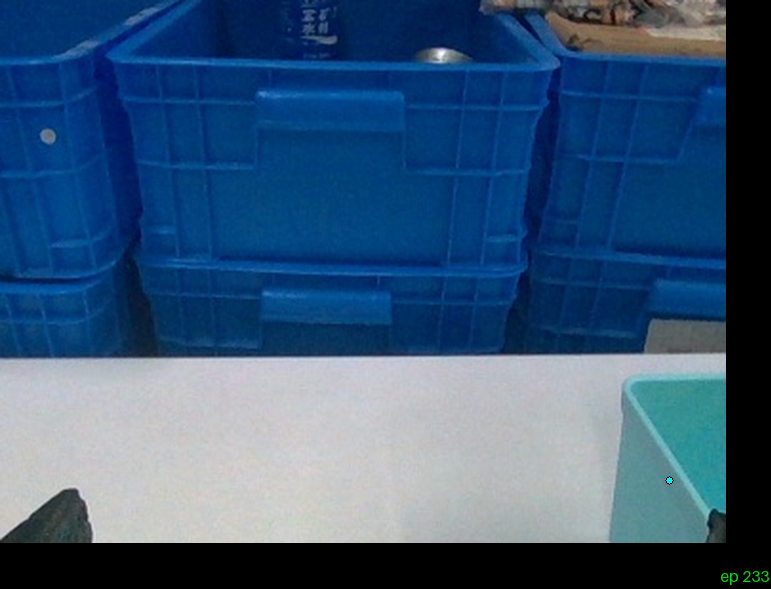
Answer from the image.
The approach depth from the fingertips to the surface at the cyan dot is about 0.18 meters.
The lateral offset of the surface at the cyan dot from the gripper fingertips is 0.13 meters to the right.
